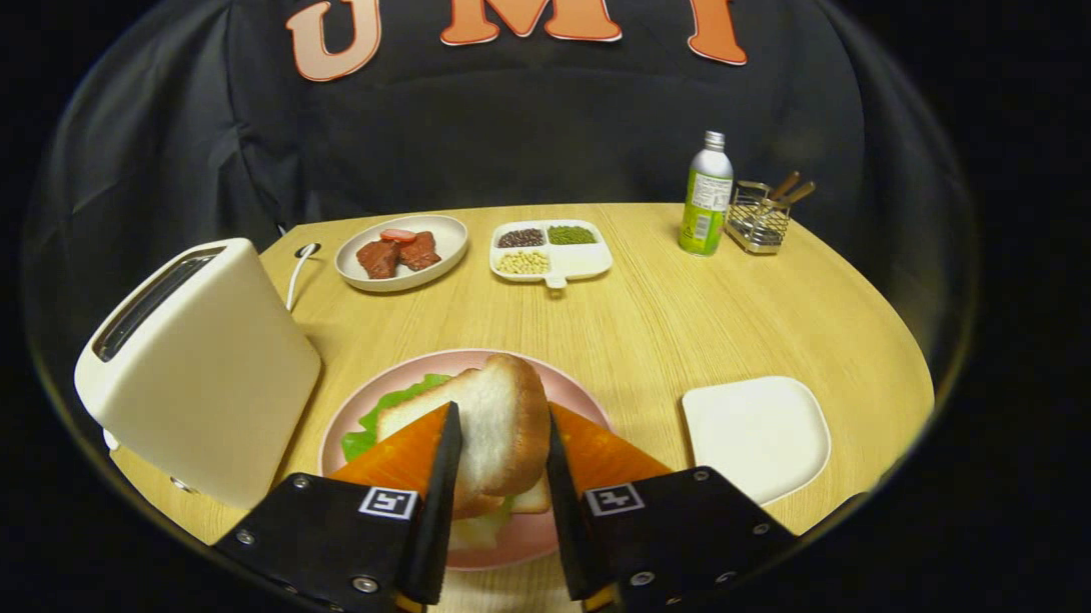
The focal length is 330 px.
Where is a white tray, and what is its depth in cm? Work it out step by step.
Position in the image: (581, 260)
Edges: (489, 254), (611, 254)
Apparent span = 611 - 489 = 122 px
Real span ≈ 17.4 cm
Depth = focal length · real span / apparent span = 330 · 17.4 / 122 = 47.1 cm
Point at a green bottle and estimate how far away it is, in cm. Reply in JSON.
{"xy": [710, 185], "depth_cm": 37.2}
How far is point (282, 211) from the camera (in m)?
0.820
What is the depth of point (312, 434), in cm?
22.3
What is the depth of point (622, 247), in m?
0.494
